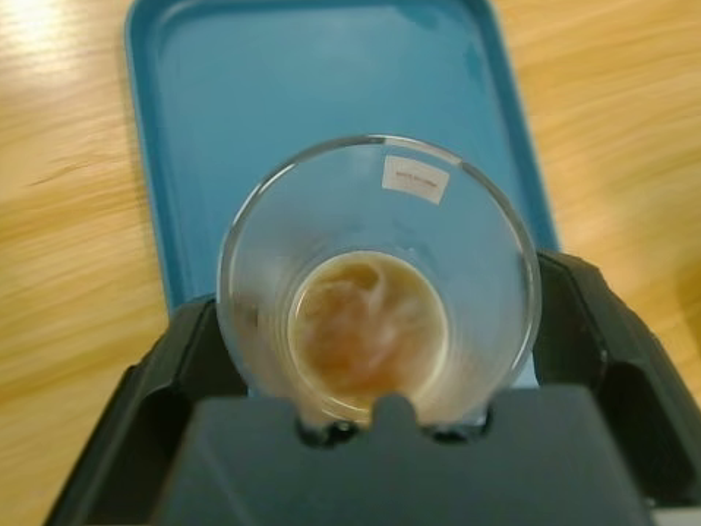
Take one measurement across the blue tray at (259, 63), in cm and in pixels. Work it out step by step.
True span: about 17.2 cm
Edges: (140, 145), (514, 85)
Span in the image = sqrt((514 - 140)^2 + (145 - 85)^2) = 379 px
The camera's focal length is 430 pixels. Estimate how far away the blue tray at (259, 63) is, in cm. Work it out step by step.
Depth = focal length * true span / span in the image = 430 * 17.2 / 379 = 19.5 cm
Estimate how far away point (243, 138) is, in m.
0.193
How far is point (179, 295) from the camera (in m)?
0.173
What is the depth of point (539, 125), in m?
0.223
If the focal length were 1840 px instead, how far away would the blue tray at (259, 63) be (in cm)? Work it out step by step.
Depth = focal length * true span / span in the image = 1840 * 17.2 / 379 = 83.5 cm
